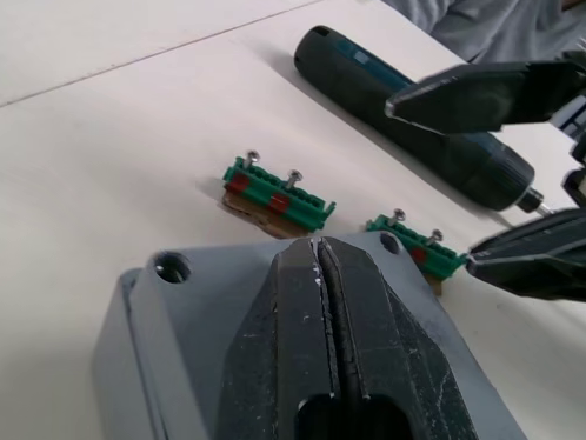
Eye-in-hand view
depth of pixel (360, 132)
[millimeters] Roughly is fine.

around 305 mm

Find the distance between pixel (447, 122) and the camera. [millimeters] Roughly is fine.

around 187 mm

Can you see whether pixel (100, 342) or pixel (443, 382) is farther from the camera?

pixel (100, 342)

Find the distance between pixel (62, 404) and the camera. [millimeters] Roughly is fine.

around 120 mm

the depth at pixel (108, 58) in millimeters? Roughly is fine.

around 227 mm

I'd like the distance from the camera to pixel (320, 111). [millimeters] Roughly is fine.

around 297 mm

